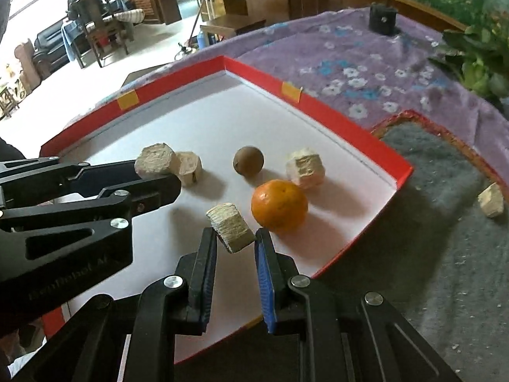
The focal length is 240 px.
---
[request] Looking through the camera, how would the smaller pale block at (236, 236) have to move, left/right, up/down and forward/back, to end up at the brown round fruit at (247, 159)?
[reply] 9 millimetres right, 39 millimetres up, 58 millimetres forward
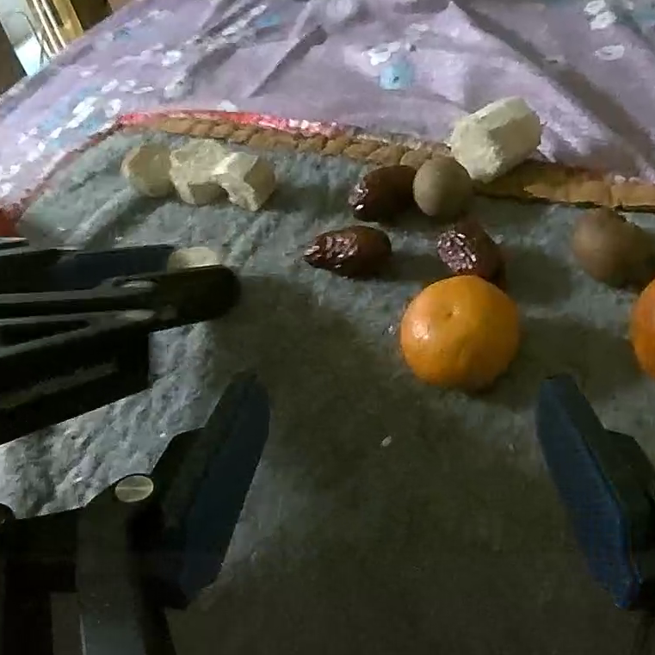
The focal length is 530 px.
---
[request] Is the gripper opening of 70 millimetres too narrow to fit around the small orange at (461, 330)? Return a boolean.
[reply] false
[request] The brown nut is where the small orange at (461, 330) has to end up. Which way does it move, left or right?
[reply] left
